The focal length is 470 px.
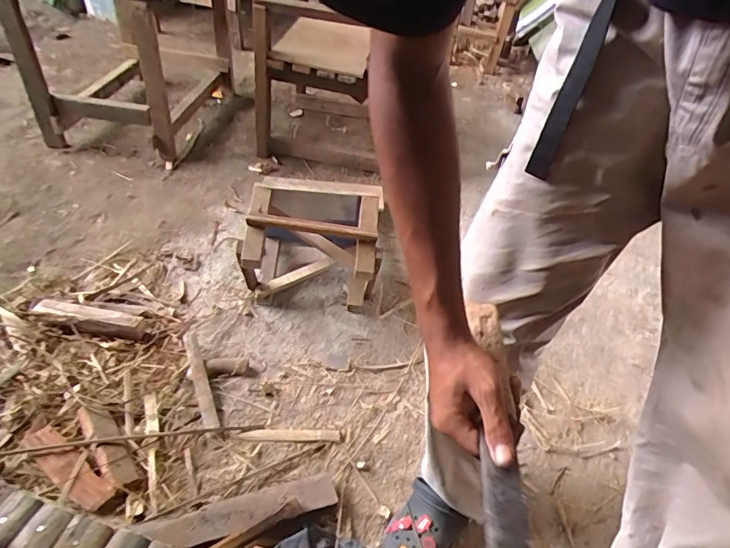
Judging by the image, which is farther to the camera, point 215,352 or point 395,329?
point 395,329

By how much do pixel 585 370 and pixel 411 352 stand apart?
429 millimetres

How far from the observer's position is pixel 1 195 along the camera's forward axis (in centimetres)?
145.8

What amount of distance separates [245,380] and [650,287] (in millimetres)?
1152

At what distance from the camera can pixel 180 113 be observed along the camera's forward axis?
176.0cm

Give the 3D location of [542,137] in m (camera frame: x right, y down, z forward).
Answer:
(0.181, -0.139, 0.476)

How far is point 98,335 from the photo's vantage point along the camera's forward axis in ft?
3.439

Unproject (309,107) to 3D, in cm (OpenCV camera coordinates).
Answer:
(-24.8, -74.2, 209.0)

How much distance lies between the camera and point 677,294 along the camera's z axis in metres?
0.491

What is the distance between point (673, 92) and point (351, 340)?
2.846ft

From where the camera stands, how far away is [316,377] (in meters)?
1.053

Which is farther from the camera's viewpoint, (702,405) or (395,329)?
(395,329)

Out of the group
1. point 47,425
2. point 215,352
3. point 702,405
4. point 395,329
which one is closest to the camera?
point 702,405

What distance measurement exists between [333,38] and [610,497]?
152.3 cm

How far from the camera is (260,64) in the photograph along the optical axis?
1501mm

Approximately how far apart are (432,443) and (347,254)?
21.07 inches

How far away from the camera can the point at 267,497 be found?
80.9cm

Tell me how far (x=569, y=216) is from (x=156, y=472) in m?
0.807

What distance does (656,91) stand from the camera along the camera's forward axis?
0.415 m

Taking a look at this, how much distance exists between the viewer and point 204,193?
1.545 metres

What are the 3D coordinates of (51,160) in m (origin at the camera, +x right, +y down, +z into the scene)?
(-1.042, -0.378, 1.557)

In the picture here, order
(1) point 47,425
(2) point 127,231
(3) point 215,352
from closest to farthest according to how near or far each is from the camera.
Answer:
(1) point 47,425
(3) point 215,352
(2) point 127,231

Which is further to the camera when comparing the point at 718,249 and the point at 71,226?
the point at 71,226
